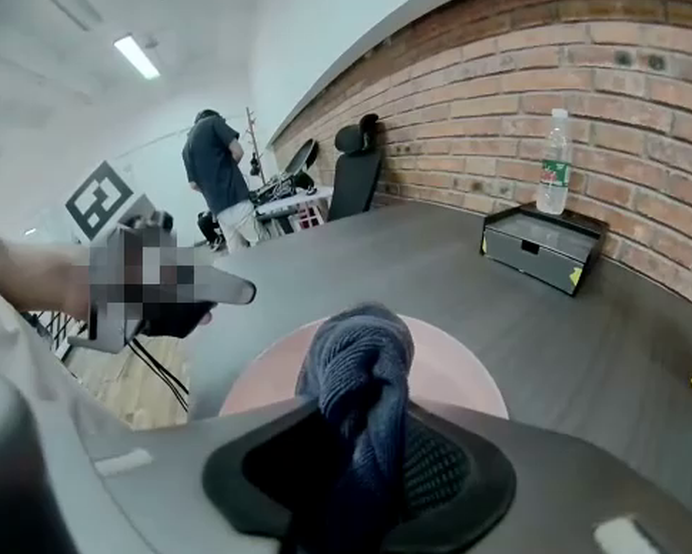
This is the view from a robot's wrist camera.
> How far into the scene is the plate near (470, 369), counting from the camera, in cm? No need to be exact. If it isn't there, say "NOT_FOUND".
17
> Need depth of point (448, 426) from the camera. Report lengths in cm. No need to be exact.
6
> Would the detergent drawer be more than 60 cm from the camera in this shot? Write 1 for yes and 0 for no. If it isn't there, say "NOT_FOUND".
NOT_FOUND
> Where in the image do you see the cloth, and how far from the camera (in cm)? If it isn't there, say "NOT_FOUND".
(354, 374), 9 cm
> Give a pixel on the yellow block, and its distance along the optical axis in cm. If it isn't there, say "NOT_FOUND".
NOT_FOUND
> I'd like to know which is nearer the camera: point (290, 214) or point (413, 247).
point (413, 247)
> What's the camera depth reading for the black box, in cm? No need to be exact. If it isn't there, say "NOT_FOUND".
27
